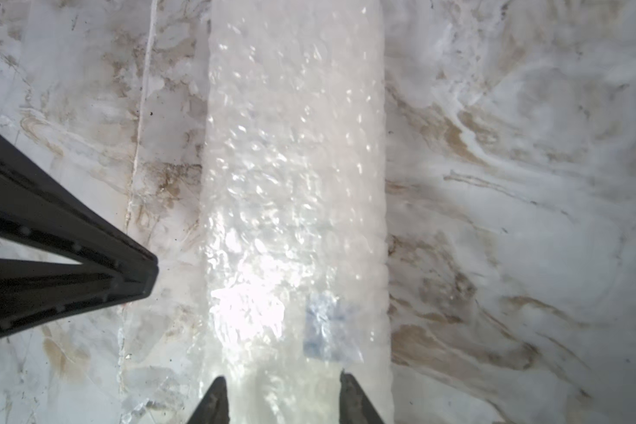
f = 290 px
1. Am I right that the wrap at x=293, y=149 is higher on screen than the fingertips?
yes
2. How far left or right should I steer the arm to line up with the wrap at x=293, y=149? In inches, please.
0.1 in right
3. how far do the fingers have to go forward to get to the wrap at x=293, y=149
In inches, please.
around 2.7 in
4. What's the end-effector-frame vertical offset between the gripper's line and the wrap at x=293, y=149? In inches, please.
2.3 in up
